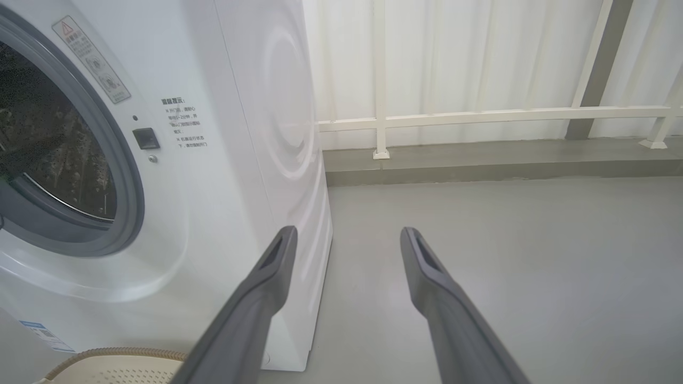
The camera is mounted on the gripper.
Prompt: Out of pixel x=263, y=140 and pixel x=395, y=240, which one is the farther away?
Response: pixel x=395, y=240

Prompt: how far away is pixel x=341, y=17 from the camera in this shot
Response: approx. 38.3 in

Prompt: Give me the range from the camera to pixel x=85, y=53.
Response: approx. 9.1 in

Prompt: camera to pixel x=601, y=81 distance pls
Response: approx. 37.6 in

